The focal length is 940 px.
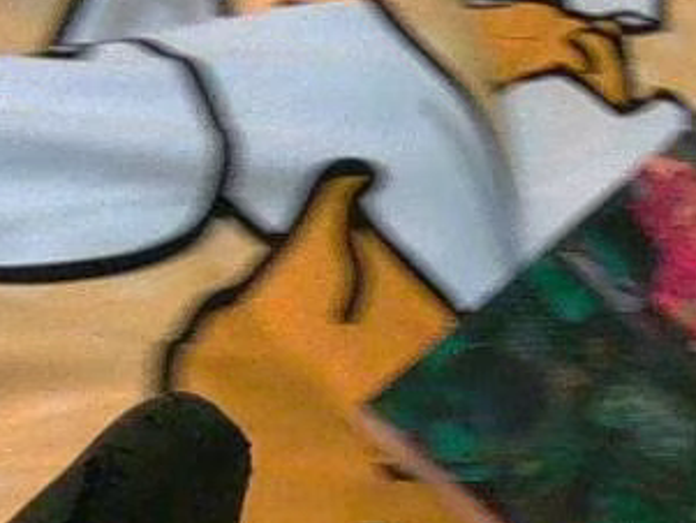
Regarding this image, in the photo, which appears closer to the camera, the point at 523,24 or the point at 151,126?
the point at 151,126

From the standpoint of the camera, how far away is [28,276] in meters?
0.233

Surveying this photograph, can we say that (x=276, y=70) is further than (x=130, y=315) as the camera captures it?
Yes

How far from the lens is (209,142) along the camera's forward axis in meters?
0.261

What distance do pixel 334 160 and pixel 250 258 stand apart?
0.120 ft

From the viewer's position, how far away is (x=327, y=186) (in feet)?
0.857

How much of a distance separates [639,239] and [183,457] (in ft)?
0.710

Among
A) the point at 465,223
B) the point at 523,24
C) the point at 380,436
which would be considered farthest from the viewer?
the point at 523,24

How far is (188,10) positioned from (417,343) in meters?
0.171

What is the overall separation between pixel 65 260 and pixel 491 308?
106mm

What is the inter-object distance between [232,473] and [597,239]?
201mm

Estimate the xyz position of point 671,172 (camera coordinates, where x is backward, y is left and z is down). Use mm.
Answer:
(-301, -105, -29)

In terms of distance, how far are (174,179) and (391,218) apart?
0.187ft

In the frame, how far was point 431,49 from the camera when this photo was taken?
298 millimetres

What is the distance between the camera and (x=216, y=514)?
3.55 inches

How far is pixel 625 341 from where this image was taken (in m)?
0.248

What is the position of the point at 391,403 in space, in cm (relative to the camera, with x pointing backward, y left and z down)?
(-22.8, -1.0, 3.5)

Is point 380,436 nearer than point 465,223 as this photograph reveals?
Yes

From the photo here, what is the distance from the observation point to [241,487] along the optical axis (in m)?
0.100

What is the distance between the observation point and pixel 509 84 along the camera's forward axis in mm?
354

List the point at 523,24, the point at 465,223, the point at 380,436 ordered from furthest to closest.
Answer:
the point at 523,24
the point at 465,223
the point at 380,436

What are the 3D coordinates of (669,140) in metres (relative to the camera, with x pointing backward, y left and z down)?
(-0.314, -0.108, -0.041)

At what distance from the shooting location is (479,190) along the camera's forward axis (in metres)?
0.279
